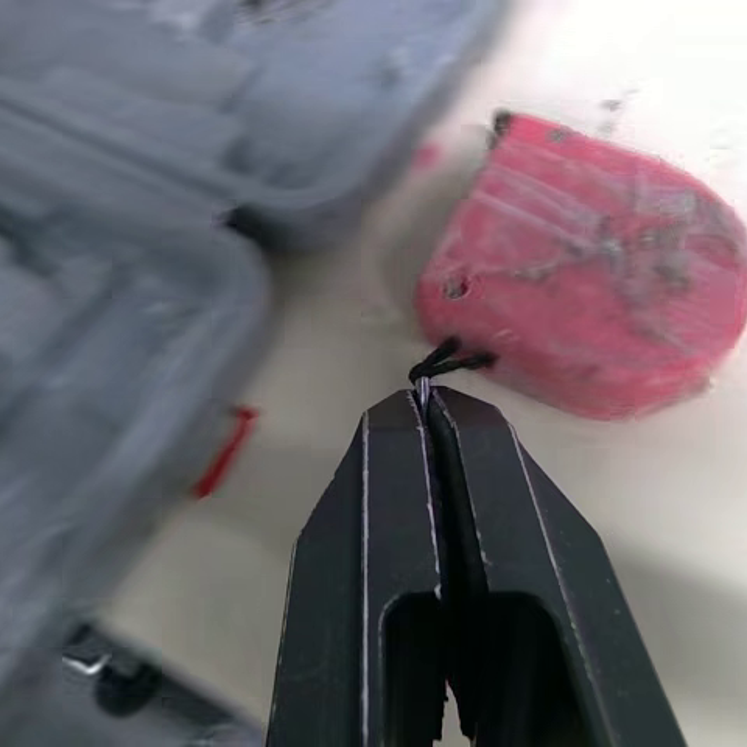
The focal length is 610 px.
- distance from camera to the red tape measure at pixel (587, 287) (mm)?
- Approx. 102 mm
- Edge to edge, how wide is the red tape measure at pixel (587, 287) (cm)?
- Approx. 5.2 cm
